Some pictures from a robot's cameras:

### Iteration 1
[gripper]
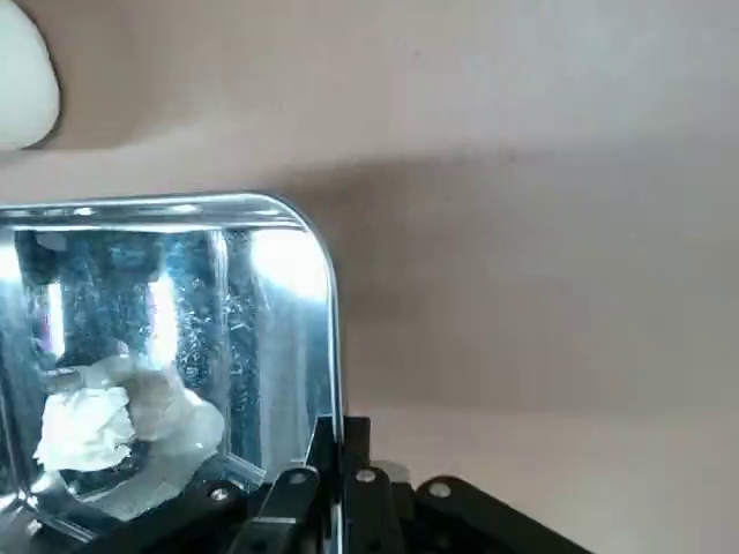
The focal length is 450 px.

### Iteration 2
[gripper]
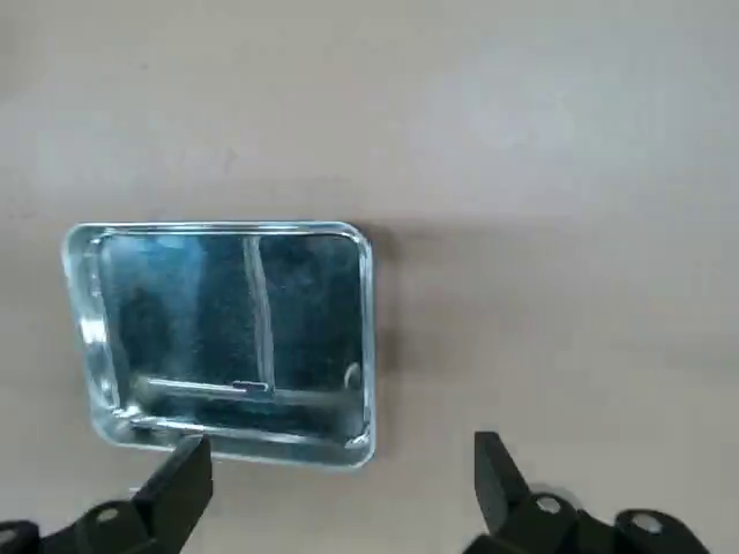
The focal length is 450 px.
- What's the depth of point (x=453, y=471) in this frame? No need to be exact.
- 0.38 metres
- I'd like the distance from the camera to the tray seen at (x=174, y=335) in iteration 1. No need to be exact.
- 0.19 metres
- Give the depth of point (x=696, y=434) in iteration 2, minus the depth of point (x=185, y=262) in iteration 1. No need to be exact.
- 0.15 metres
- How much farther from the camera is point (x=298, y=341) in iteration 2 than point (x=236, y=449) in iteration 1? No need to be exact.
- 0.18 metres
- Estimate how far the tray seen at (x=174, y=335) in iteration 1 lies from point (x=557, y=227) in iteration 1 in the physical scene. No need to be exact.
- 0.28 metres
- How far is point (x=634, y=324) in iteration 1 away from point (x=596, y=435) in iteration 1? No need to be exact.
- 0.11 metres
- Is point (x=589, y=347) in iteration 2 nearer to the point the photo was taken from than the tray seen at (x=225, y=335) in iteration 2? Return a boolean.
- True
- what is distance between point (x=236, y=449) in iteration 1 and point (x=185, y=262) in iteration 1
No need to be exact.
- 0.09 metres
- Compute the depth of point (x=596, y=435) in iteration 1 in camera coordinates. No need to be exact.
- 0.39 metres
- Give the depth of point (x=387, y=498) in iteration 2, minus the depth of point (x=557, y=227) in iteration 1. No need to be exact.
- 0.06 metres
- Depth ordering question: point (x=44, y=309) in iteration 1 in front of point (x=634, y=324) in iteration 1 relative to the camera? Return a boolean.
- True
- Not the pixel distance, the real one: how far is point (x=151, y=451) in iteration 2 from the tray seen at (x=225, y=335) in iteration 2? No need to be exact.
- 0.16 metres
